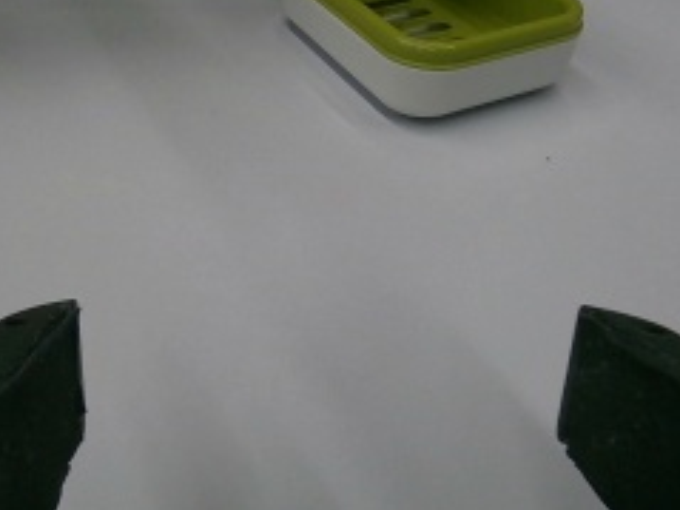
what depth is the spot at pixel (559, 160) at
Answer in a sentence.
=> Relative to the camera, the spot at pixel (559, 160) sits at a depth of 25.8 cm.
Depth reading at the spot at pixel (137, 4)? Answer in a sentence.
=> The distance from the camera to the spot at pixel (137, 4) comes out to 34.5 cm.
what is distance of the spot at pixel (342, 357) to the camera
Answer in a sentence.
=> The spot at pixel (342, 357) appears at a camera distance of 18.3 cm.
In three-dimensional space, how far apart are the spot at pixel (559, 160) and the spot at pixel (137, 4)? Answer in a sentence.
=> The vector from the spot at pixel (559, 160) to the spot at pixel (137, 4) has a length of 24.2 cm.
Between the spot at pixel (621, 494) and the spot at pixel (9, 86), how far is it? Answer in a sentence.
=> The straight-line distance between the spot at pixel (9, 86) and the spot at pixel (621, 494) is 29.6 cm.
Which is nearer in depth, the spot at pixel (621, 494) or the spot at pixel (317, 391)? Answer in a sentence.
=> Looking at the spot at pixel (621, 494) and the spot at pixel (317, 391), the camera sits closer to the spot at pixel (621, 494).
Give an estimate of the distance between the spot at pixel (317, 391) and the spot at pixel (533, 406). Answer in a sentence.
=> The real-world distance between the spot at pixel (317, 391) and the spot at pixel (533, 406) is approximately 5.9 cm.
